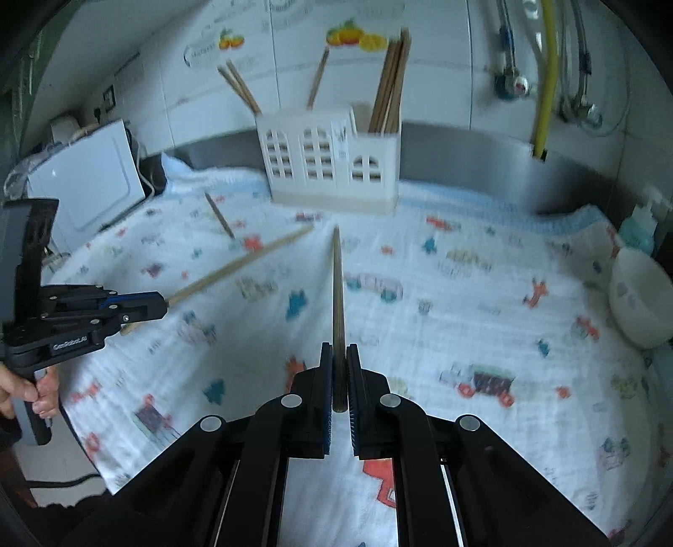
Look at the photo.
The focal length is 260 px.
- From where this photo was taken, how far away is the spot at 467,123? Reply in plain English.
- The distance from the camera to the spot at 467,123 is 12.3 in.
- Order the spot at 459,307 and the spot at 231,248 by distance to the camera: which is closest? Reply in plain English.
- Looking at the spot at 459,307 and the spot at 231,248, what sits nearer the lens is the spot at 459,307.
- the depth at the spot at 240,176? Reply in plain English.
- The spot at 240,176 sits 17.6 in from the camera.
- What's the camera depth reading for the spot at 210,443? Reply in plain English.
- The depth of the spot at 210,443 is 2.3 in.
